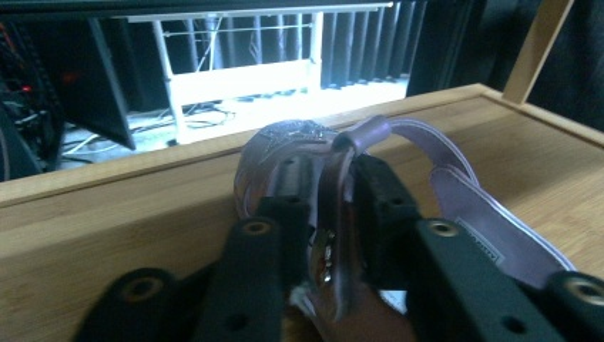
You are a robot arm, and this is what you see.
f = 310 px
### Which object has the greater depth, the point at [473, 36] or the point at [372, 46]?
the point at [372, 46]

### How far from the camera would you say the point at [561, 111] is? Roughly is fine.
about 1.1 metres

### Depth difference? the point at [221, 53] vs. the point at [30, 96]. Roughly is fine.
about 0.5 metres

### How far is the point at [221, 53] away from the point at [473, 36]? Roughly is fine.
about 1.5 metres

### Which is the more faraway one, the point at [91, 146] or the point at [569, 107]?
the point at [91, 146]

### Judging from the image, how far is the point at [569, 107] from the point at [30, 96]? Roughly is fine.
about 2.3 metres

### Roughly how far is the point at [372, 46] from the point at [561, 111] in the actual scene? Roughly is fine.
about 1.4 metres

